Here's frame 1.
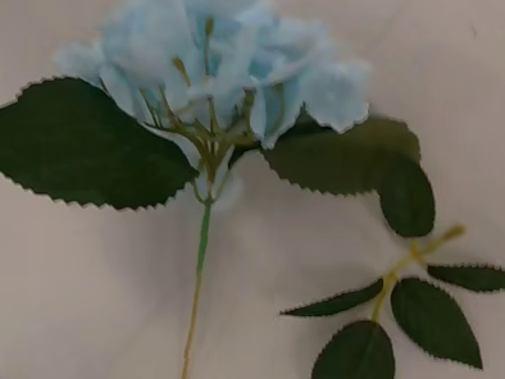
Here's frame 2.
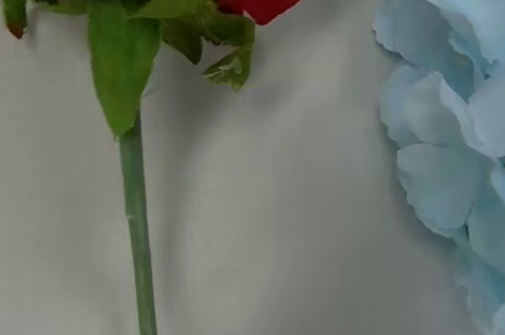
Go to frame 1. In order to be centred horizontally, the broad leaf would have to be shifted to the left.
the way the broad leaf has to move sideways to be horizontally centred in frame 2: right.
